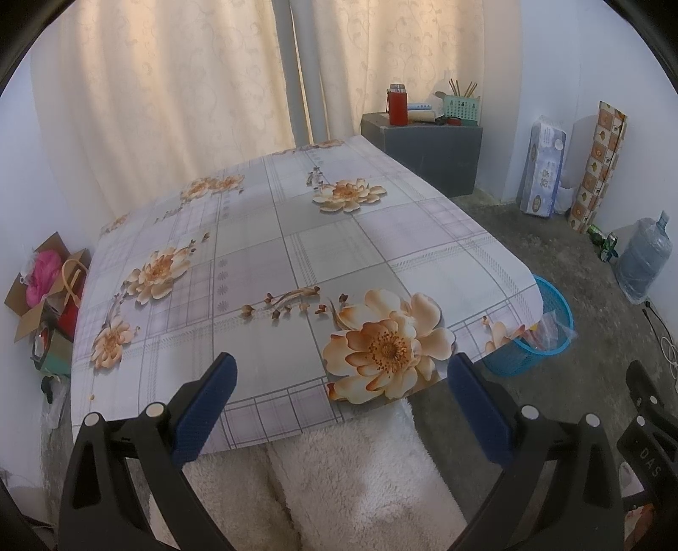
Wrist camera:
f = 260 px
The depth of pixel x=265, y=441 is 17.3 centimetres.
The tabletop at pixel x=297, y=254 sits 30.3 centimetres from the camera.
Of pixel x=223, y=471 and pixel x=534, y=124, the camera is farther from pixel x=534, y=124.
